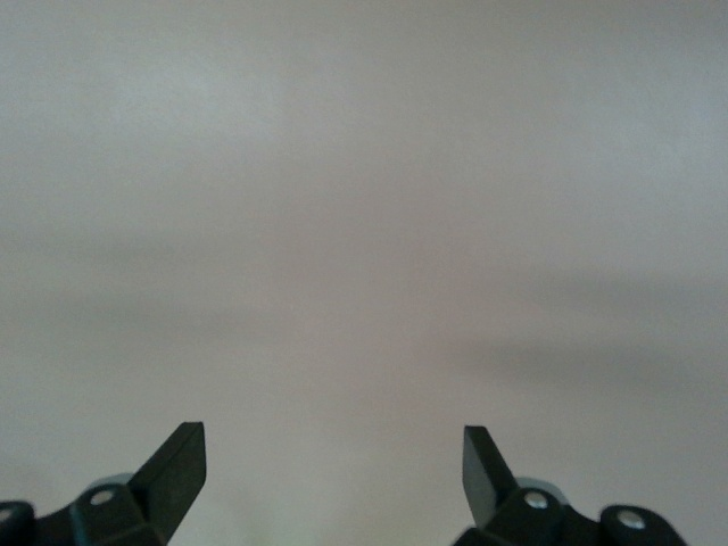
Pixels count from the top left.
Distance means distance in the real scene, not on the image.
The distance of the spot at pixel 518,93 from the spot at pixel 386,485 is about 47.3 cm.
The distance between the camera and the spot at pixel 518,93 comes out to 43.2 cm.
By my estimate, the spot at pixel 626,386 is 48.7 cm from the camera.
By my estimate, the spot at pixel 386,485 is 54.7 cm from the camera.
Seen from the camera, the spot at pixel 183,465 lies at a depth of 13.3 cm.
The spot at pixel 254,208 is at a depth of 48.5 cm.
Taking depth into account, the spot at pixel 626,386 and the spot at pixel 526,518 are 46.9 cm apart.
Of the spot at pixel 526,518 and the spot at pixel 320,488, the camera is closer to the spot at pixel 526,518.
